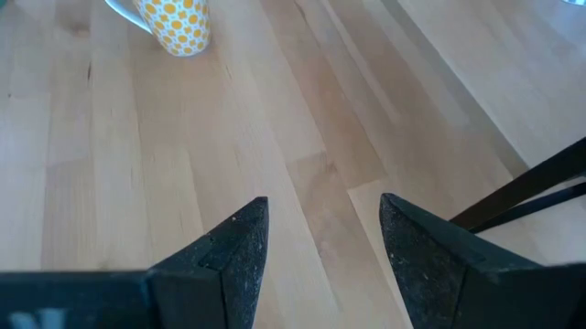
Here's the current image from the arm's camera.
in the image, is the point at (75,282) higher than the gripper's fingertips No.
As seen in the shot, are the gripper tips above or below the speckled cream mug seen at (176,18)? Below.
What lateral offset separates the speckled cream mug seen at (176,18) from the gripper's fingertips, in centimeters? Left by 13.6 cm.
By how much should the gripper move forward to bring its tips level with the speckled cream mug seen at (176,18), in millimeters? 258 mm.
